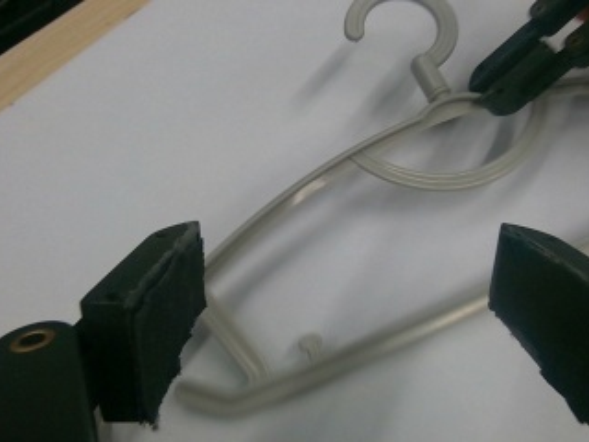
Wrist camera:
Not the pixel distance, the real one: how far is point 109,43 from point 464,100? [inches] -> approximately 10.7 in
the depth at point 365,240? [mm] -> approximately 208 mm
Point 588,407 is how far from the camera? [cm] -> approximately 6.9 cm
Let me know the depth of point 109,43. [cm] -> approximately 31.8 cm
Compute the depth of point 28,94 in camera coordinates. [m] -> approximately 0.292 m
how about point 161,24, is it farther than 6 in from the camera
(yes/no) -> yes
